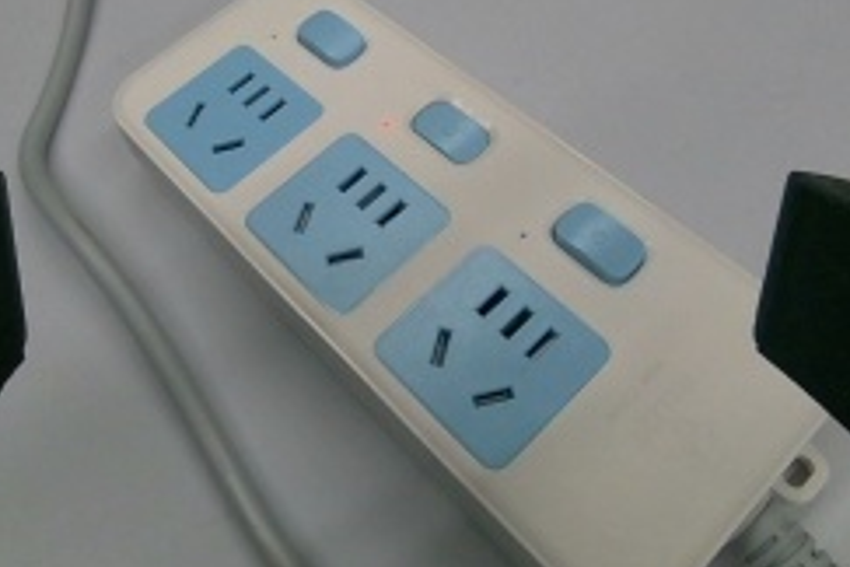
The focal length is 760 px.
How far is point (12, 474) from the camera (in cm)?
17.8
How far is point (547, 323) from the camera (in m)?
0.15
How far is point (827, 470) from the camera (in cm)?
15.1
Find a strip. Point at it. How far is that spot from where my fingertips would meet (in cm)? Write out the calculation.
Where the fingertips would meet: at (404, 203), depth ≈ 11.2 cm
Strip: at (435, 278), depth ≈ 15.8 cm
Forward = object depth - fingertip depth = 15.8 - 11.2 = 4.6 cm
Right of the fingertips ≈ 1.1 cm
Down from the fingertips ≈ 1.6 cm
Distance = sqrt(forward^2 + right^2 + down^2) = sqrt(4.6^2 + 1.1^2 + 1.6^2) = 5.0 cm
